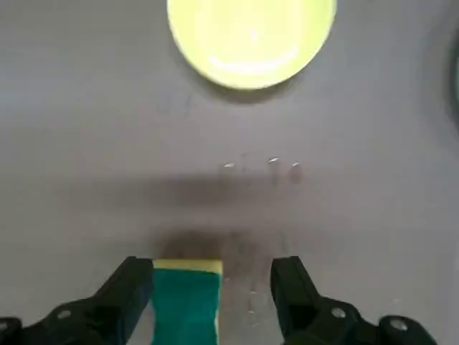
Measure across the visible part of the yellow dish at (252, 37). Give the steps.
Actual span ≈ 10.5 cm
Opposite edges: (176, 44), (323, 44)
Span in the image = 323 − 176 = 147 px
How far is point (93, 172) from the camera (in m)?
0.263
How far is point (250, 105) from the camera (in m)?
0.251
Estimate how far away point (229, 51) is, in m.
0.238
